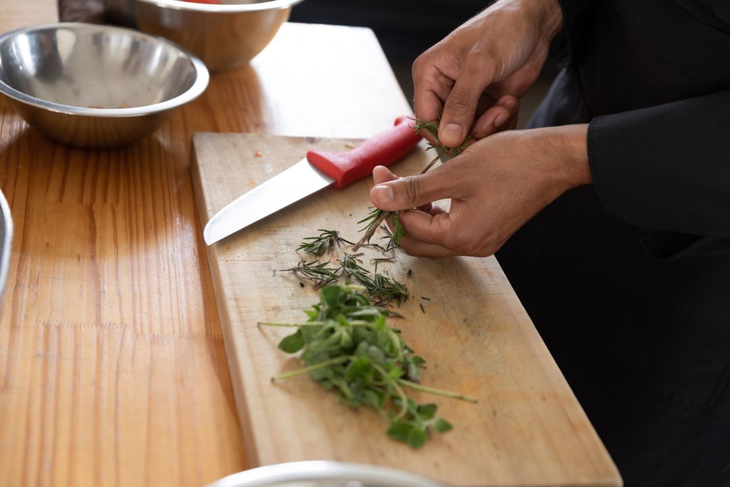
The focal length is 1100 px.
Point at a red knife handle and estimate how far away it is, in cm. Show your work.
Location: (366, 153)
Endpoints: (321, 171), (418, 134)
Size in the image = √((418 - 321)² + (171 - 134)²) = 104 px
Actual size ≈ 10.5 cm
Distance from the camera = focal length · actual size / size in the image = 1100 · 10.5 / 104 = 111.1 cm
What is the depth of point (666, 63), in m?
1.082
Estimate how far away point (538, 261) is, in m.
1.293
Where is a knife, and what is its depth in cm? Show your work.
Location: (312, 178)
Endpoints: (203, 230), (414, 131)
Size in the image = √((414 - 203)² + (230 - 131)²) = 233 px
Actual size ≈ 23.0 cm
Distance from the camera = focal length · actual size / size in the image = 1100 · 23.0 / 233 = 108.6 cm
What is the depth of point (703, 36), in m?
1.041
